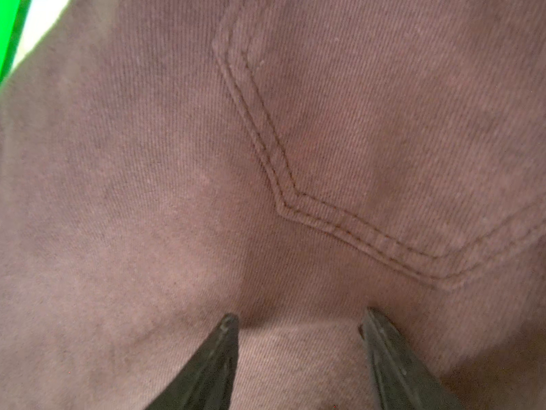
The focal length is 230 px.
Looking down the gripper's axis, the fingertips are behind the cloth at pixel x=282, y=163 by 0.027 metres.
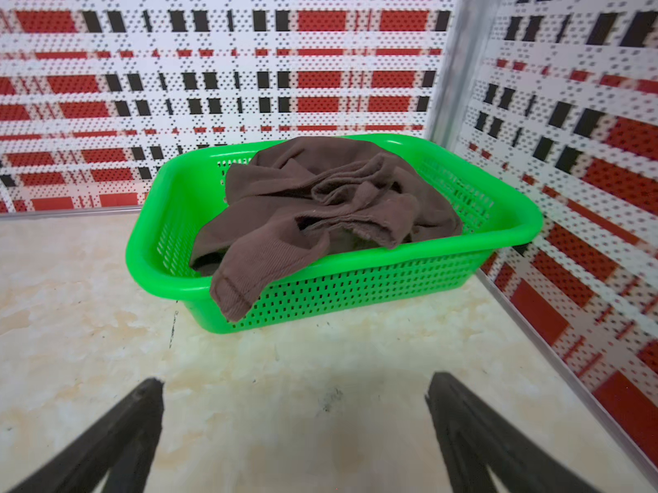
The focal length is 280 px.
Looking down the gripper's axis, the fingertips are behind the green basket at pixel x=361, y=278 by 0.150 metres.
